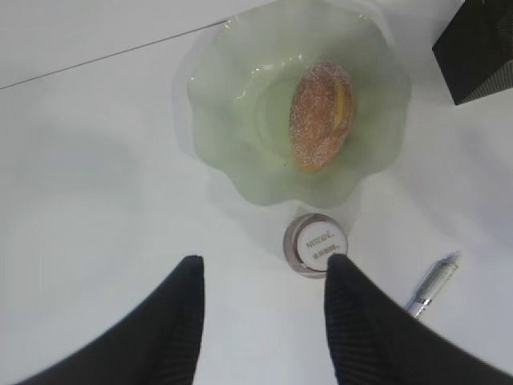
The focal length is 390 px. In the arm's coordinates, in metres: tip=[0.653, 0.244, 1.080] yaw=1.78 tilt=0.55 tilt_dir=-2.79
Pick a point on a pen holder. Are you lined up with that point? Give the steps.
Pen holder: pixel (473, 50)
Going straight down, the gripper lands at: (283, 259)
Gap right in the picture ≈ 0.175 m
Gap up in the picture ≈ 0.194 m
Picture right, in the arm's axes = (cos(yaw), sin(yaw)) = (cos(1.78), sin(1.78)) = (-0.208, 0.978)
Picture up, in the arm's axes = (-sin(yaw), cos(yaw)) = (-0.978, -0.208)
Move = gap right × picture right + gap up × picture up = 0.175 × (-0.208, 0.978) + 0.194 × (-0.978, -0.208) = (-0.226, 0.131) m
New position = tip + move = (0.653, 0.244) + (-0.226, 0.131) = (0.427, 0.375) m
Distance to move = √((-0.226)² + 0.131²) = 0.261 m
Lined up (within 0.02 m)? 0.261 ≥ 0.02, so no
